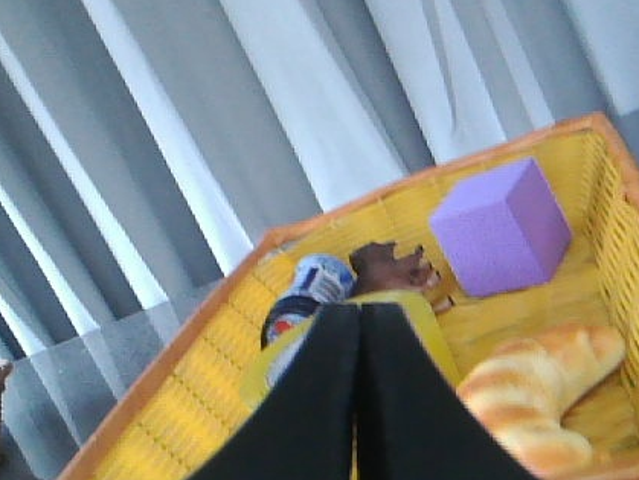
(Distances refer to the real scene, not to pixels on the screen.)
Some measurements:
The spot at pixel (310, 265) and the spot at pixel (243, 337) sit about 7 cm from each other.
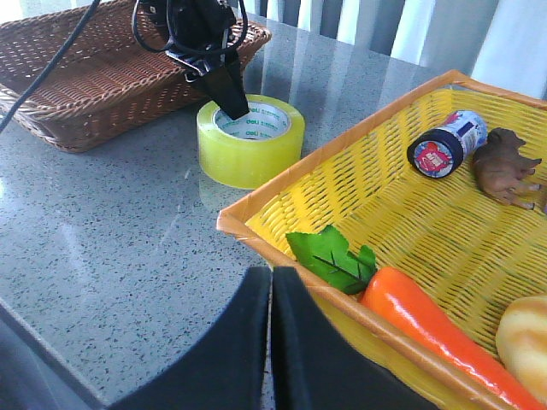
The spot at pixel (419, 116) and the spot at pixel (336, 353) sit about 43 cm from each other.
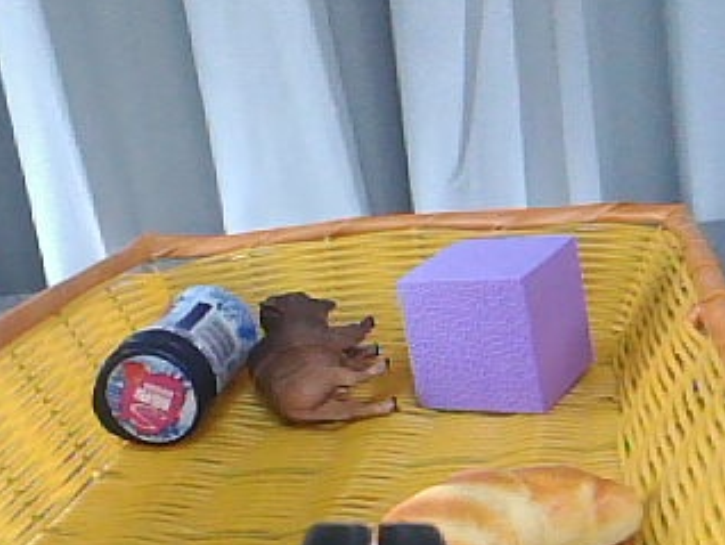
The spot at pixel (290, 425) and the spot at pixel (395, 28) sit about 36 cm from each other.
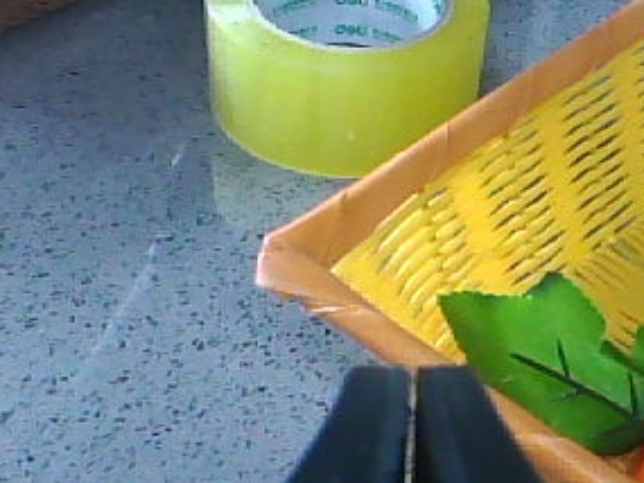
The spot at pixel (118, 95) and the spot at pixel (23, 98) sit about 4 cm from each other.
